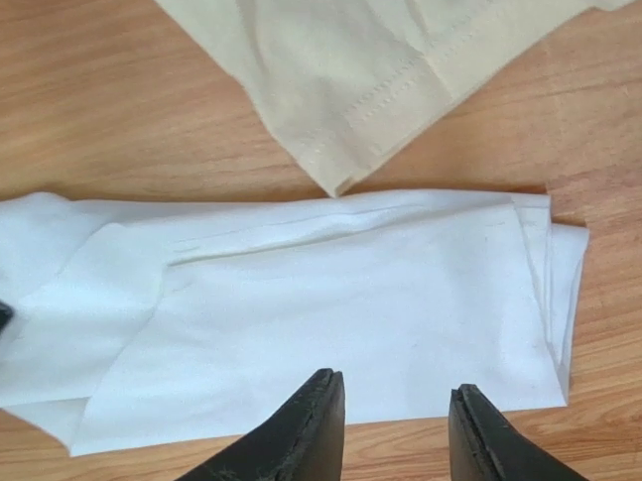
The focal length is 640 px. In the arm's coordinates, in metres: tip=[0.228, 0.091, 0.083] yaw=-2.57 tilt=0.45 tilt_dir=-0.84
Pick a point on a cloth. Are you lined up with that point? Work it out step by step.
Cloth: pixel (188, 303)
Going straight down, the gripper lands at: (414, 275)
Error right in the picture ≈ -0.081 m
Error up in the picture ≈ -0.012 m
Picture right, in the arm's axes = (cos(yaw), sin(yaw)) = (cos(-2.57), sin(-2.57)) = (-0.841, -0.541)
Picture up, in the arm's axes = (-sin(yaw), cos(yaw)) = (0.541, -0.841)
Move = error right × picture right + error up × picture up = -0.081 × (-0.841, -0.541) + (-0.012) × (0.541, -0.841) = (0.062, 0.054) m
Target = tip + move = (0.228, 0.091) + (0.062, 0.054) = (0.290, 0.145) m
Length of the move = √(0.062² + 0.054²) = 0.082 m
Lined up (within 0.02 m)? 0.082 ≥ 0.02, so no
